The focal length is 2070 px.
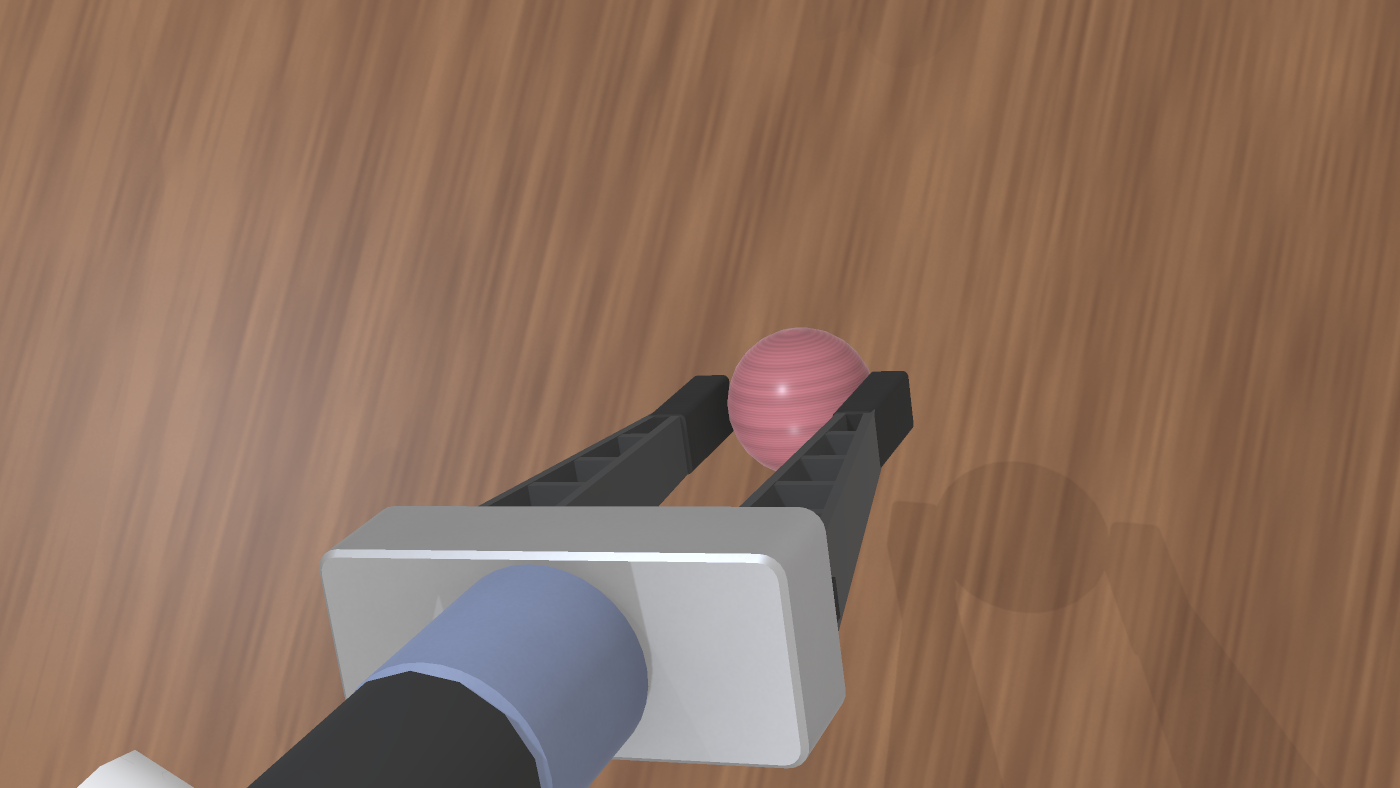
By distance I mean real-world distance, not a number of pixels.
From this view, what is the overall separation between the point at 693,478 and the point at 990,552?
9.3cm

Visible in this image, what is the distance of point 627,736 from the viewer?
1.237 feet

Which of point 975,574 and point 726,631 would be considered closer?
point 726,631

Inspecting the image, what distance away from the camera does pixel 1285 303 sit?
641 mm

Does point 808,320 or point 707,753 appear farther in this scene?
point 808,320

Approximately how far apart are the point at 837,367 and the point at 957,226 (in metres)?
0.154

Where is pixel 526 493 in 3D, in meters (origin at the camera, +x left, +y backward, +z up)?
(0.038, -0.458, -0.022)

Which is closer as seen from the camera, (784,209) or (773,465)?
(773,465)

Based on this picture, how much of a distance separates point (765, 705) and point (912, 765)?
0.253m

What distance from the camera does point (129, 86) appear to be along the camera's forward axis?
0.658 meters

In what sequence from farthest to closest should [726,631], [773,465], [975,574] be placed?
[975,574], [773,465], [726,631]

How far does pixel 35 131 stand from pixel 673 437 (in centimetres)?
27.5

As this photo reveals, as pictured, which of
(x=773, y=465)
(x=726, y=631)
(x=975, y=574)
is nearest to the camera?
(x=726, y=631)

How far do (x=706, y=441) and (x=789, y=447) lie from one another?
21 mm

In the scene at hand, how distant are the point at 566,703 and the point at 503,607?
0.023 m

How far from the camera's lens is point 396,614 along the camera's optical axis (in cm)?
39.8

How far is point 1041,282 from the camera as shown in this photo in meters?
0.643

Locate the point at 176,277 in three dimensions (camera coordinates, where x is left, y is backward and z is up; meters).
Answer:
(0.163, -0.646, 0.036)

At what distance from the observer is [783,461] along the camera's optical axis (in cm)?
51.2

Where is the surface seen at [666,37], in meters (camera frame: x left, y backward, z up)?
(0.011, -0.659, 0.113)

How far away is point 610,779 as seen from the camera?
24.30 inches

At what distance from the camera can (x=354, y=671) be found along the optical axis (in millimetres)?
406

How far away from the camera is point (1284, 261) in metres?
0.644
